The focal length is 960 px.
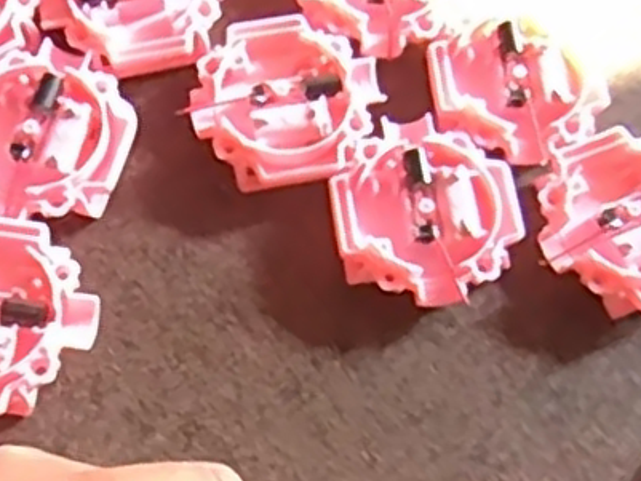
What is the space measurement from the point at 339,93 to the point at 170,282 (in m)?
0.074

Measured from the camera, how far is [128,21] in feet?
0.962

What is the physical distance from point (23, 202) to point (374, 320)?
0.104 meters

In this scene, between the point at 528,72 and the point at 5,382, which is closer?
the point at 5,382

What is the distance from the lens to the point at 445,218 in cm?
27.3

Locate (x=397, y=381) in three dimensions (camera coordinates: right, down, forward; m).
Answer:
(0.021, 0.039, 0.269)

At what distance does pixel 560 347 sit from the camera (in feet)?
0.914

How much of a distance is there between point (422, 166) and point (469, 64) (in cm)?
4.1

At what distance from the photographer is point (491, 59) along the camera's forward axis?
0.973ft

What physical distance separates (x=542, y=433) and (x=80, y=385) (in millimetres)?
127

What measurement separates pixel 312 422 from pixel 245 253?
0.171 ft

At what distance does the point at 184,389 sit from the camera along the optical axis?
0.863 ft

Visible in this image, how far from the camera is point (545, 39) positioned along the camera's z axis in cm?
29.7

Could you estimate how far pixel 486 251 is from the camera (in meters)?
0.271

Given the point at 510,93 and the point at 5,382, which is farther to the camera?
the point at 510,93

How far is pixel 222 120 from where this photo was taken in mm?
278

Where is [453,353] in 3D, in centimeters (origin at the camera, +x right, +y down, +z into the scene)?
(3.7, 3.2, 27.4)

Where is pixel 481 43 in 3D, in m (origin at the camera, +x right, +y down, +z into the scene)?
(0.050, -0.060, 0.298)

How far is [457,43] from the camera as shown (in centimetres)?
29.7

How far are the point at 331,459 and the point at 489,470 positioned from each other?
43 millimetres
